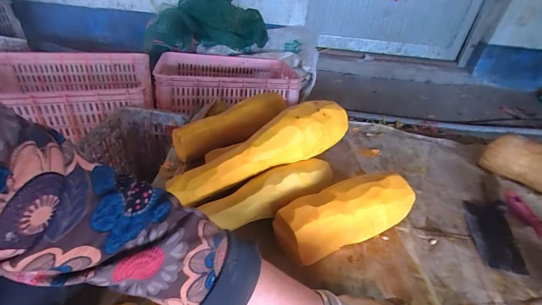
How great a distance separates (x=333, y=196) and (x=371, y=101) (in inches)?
52.30

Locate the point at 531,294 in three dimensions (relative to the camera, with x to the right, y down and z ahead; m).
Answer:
(0.411, 0.224, 0.491)

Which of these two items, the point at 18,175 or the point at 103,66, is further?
the point at 103,66

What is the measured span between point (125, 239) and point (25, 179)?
7.8 centimetres

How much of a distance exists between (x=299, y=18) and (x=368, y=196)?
1.382 meters

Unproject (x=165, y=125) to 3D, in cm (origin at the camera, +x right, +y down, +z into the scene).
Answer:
(-31.1, -7.9, 86.9)

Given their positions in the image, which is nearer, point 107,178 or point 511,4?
point 107,178

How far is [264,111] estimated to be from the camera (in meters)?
0.684

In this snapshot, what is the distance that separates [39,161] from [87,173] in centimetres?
3.1

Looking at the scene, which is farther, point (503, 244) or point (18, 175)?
point (503, 244)

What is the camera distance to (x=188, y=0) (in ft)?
4.450

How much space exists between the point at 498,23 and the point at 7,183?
2.063 m

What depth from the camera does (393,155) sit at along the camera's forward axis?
2.460ft

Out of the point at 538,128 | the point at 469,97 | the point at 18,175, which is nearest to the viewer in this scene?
the point at 18,175

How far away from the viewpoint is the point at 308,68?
1318 mm

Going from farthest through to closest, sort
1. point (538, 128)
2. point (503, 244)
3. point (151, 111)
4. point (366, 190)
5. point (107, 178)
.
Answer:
point (538, 128)
point (151, 111)
point (503, 244)
point (366, 190)
point (107, 178)

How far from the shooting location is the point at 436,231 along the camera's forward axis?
57.1 cm

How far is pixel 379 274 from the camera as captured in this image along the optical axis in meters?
0.485

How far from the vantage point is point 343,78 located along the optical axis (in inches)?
70.85

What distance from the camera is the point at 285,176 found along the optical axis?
0.519 meters

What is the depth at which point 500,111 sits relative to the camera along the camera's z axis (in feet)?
5.167

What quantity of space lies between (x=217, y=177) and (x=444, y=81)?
1728mm

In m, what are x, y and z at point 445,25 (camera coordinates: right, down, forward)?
(0.961, -0.702, 1.706)
